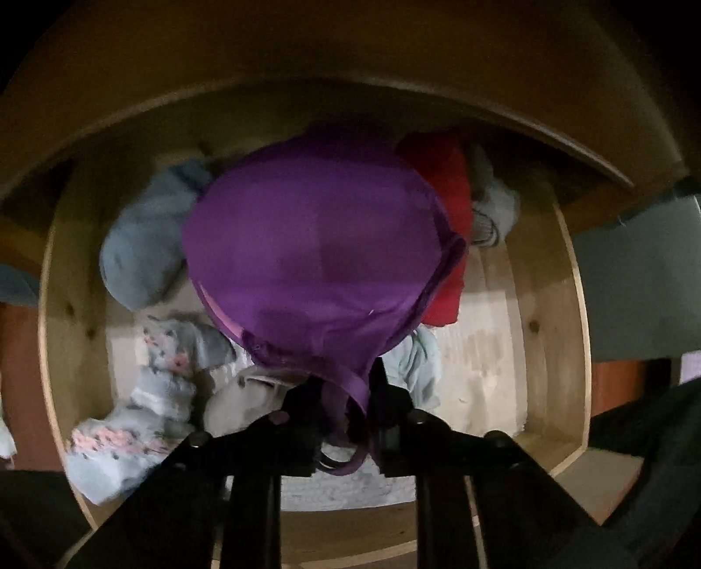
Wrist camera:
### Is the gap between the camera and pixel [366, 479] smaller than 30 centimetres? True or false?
True.

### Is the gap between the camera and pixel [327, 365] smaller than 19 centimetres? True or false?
True.

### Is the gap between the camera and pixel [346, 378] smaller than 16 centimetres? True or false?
True.

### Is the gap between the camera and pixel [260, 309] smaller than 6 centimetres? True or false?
False.

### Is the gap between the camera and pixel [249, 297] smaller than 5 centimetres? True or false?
False.

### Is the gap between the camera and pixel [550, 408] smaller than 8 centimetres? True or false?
False.

